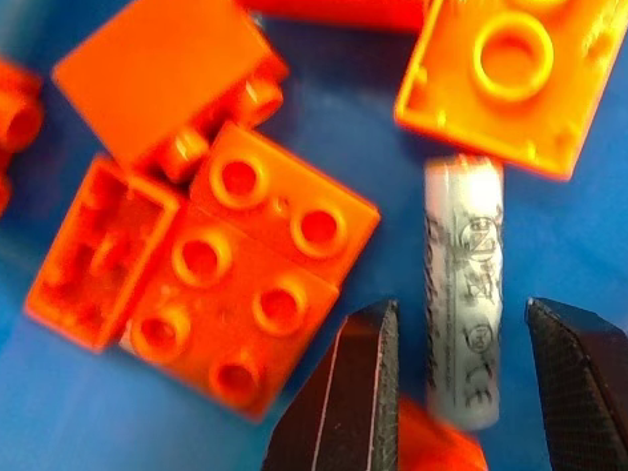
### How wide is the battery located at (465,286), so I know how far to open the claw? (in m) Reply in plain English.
Looks like 0.014 metres.

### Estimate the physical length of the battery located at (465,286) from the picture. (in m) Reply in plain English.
It's about 0.050 metres long.

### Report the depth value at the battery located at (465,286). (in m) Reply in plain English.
0.094 metres from the camera.

